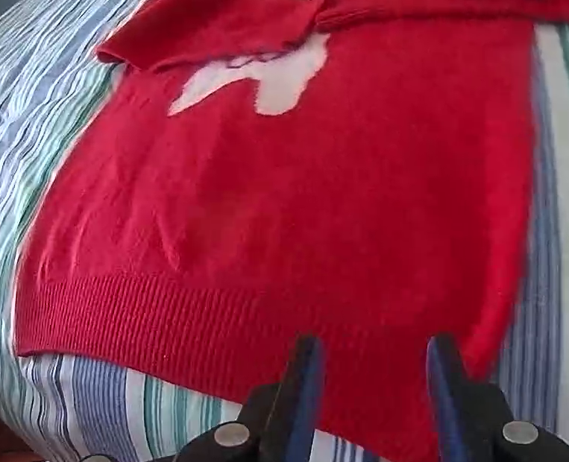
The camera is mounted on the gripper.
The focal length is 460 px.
Operator: Given 0.1 m, is the surface at (176,215) nearer the camera than that?
Robot: No
Operator: I'd like the distance from the camera to the white animal motif at pixel (282,83). (in meters) Roughly is fine.
Robot: Approximately 0.27 m.
Operator: Distance of the surface at (307,172) from the lens? (in meters) Roughly is fine.
Robot: I'd estimate 0.23 m.
